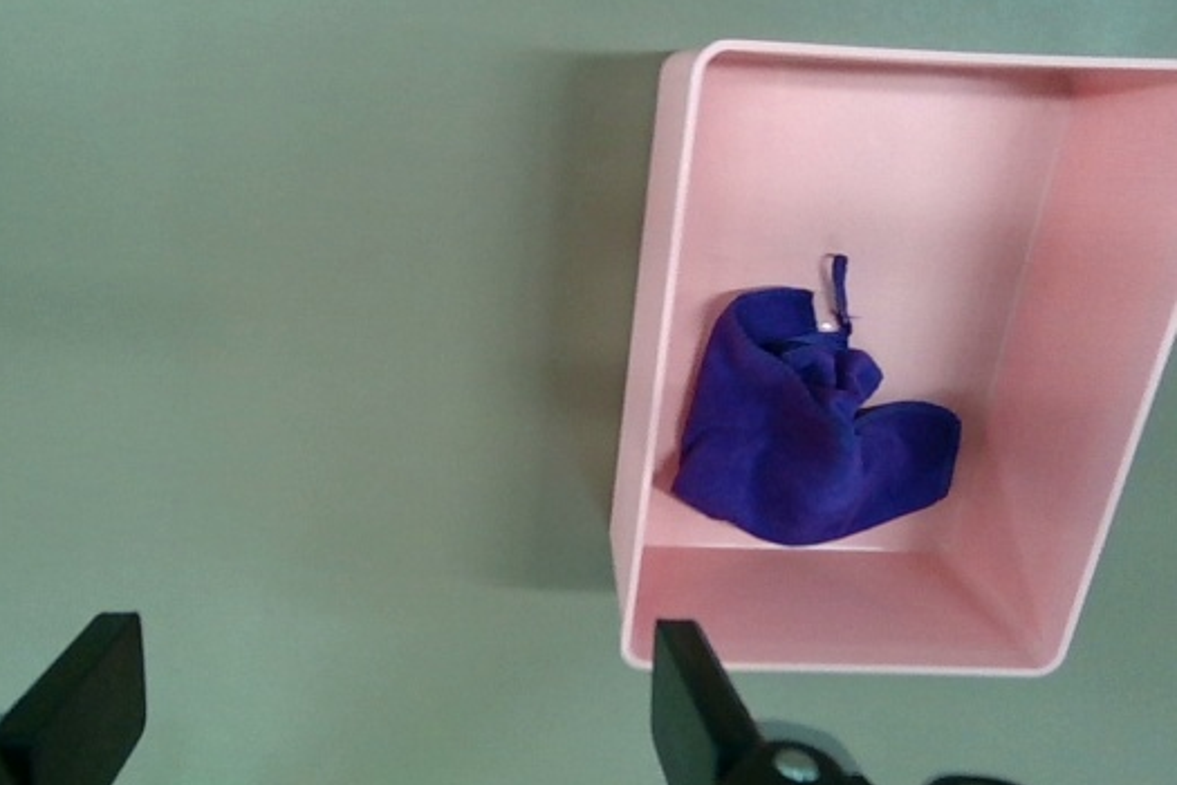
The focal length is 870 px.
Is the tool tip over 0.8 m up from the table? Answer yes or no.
No.
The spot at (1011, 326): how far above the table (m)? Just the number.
0.000
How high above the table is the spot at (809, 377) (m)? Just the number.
0.028
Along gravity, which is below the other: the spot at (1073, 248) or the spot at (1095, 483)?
spot at (1073, 248)
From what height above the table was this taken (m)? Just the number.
0.468
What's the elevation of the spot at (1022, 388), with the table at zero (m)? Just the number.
0.021
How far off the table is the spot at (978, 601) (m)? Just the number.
0.046
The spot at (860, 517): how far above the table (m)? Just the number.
0.022
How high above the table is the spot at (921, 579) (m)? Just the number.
0.027
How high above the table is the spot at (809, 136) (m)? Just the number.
0.000
